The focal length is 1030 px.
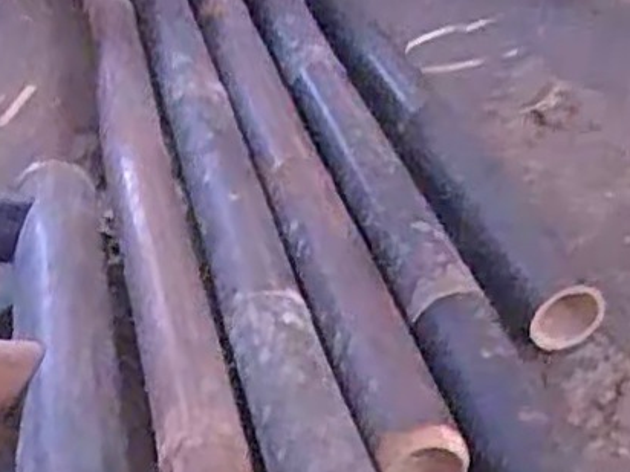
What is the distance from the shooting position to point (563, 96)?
124.5 centimetres

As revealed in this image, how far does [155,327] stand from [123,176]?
220 mm

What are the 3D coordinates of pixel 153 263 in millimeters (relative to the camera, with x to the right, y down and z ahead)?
(-155, 26, 990)

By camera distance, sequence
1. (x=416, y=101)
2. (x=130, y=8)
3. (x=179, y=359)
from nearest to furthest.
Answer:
(x=179, y=359) → (x=416, y=101) → (x=130, y=8)

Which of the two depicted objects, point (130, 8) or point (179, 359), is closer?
point (179, 359)

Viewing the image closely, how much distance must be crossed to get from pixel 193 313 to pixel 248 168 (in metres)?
0.216

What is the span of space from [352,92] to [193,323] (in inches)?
18.94

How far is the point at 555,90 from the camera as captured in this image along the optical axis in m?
1.240

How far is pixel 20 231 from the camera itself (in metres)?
1.002

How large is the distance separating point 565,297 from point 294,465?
29.8 centimetres

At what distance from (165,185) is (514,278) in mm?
389

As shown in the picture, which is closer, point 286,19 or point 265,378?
point 265,378

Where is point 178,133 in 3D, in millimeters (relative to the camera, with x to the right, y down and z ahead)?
(-164, -123, 1234)

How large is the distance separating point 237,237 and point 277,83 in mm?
432

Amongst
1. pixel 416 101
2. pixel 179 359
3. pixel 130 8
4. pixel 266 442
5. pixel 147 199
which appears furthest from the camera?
pixel 130 8

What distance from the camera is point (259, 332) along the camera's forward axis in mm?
856

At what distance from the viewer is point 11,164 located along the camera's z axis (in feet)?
4.396

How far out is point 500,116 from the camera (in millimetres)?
1297

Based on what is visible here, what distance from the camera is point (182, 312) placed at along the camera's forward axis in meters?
0.937

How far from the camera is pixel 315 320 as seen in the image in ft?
2.886

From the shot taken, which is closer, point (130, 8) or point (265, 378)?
point (265, 378)

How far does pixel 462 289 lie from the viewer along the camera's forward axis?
2.867 feet

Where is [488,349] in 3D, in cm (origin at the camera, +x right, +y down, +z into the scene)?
(14.5, 9.4, 86.4)
